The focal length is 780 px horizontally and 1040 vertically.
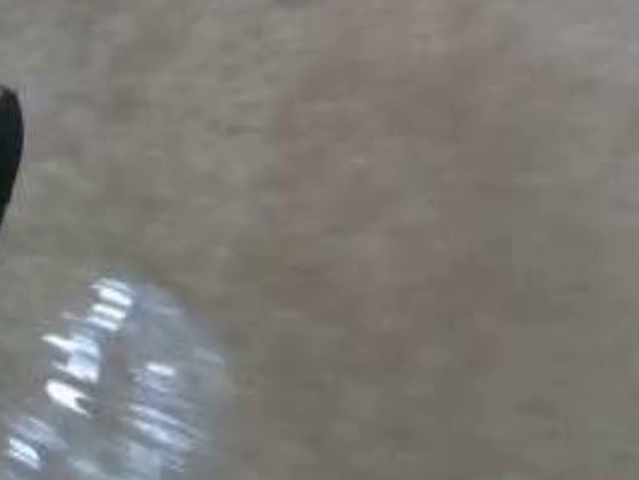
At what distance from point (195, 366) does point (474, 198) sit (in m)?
0.099

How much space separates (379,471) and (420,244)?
57mm

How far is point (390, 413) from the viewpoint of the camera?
9.41 inches

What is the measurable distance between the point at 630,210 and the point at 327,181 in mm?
97

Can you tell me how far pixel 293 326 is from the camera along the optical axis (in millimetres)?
253

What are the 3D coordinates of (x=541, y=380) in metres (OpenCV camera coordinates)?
(0.064, 0.030, 0.236)

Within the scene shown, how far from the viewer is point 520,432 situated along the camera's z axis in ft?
0.761

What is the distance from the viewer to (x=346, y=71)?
0.287m

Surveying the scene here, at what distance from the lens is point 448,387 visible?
0.786 ft

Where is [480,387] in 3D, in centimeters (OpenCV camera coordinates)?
(4.7, 3.2, 23.8)

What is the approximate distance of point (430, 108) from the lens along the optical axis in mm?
276

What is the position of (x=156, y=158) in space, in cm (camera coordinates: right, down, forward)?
(-6.0, -2.2, 28.4)

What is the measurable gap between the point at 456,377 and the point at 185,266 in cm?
9.3

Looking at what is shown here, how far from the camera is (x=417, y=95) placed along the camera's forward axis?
0.916 feet

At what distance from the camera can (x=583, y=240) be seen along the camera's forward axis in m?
0.251

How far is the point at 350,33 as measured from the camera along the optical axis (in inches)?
11.58

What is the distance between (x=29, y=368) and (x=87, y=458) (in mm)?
34
